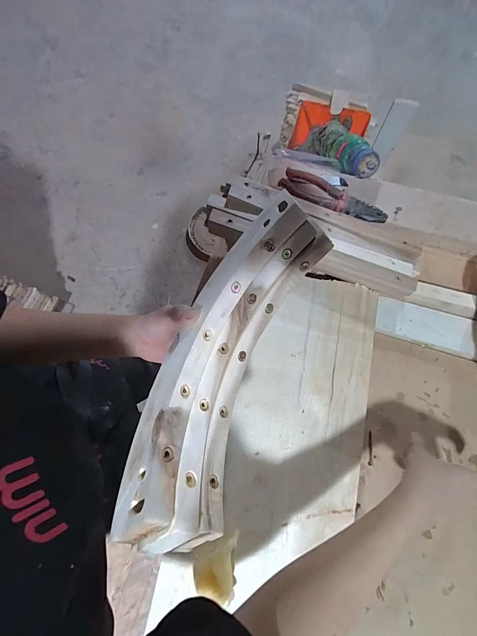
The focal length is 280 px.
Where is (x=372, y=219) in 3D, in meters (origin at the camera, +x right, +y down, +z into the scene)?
(0.215, -0.158, 0.453)

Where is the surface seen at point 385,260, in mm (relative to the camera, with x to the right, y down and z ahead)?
(226, -88, 433)

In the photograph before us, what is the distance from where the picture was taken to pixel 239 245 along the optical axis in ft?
0.864

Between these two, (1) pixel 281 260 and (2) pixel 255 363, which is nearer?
(1) pixel 281 260

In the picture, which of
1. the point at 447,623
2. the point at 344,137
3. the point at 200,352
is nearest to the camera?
the point at 200,352

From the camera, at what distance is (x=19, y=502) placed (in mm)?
191

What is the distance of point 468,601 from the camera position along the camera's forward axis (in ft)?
1.199

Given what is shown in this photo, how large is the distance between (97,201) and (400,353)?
1662mm

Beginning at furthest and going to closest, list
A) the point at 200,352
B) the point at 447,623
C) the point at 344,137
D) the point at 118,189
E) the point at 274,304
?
the point at 118,189 > the point at 344,137 > the point at 447,623 > the point at 274,304 > the point at 200,352

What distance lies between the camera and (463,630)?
35.8 cm

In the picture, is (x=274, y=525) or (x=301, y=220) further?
(x=274, y=525)

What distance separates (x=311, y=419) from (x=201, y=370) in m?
0.235

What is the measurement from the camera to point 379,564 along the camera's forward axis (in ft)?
0.805

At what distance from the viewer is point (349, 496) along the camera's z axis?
38.7cm

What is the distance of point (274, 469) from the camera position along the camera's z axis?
0.378 m

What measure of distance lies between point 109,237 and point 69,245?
0.207 m

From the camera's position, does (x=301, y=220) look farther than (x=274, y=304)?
No

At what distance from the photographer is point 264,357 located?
0.409 meters

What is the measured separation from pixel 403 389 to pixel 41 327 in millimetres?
493

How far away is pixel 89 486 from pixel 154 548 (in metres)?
0.103

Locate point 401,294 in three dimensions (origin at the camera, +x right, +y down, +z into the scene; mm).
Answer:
(257, -37, 444)

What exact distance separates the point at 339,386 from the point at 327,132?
19.17 inches

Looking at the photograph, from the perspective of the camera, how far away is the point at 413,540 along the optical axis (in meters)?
0.384
